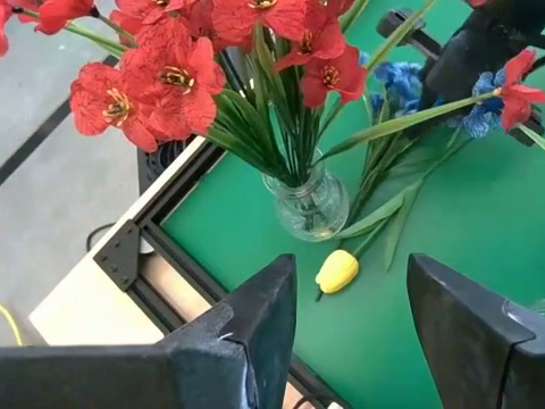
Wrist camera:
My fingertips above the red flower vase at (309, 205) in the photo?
No.

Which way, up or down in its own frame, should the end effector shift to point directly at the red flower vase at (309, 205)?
Down.

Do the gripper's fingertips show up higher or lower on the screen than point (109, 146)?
Lower.

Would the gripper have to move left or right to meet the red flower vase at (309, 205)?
Left.

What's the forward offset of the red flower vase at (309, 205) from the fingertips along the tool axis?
About 20.3 centimetres.

